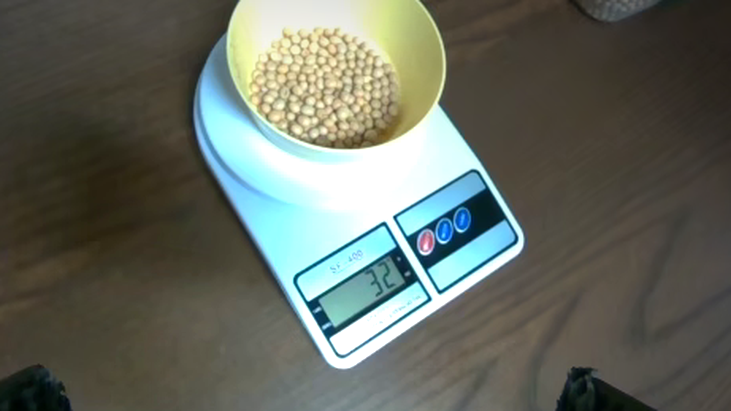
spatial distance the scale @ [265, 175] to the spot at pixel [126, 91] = 125 millimeters
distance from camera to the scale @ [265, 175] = 293 millimeters
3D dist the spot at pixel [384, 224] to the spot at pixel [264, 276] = 81 millimeters
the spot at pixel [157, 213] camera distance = 312 millimeters
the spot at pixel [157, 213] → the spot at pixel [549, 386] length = 268 millimeters
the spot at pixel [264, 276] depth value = 313 millimeters
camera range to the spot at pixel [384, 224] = 317 millimeters
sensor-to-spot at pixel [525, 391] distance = 326 millimeters
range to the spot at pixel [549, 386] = 331 millimeters
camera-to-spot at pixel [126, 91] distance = 333 millimeters
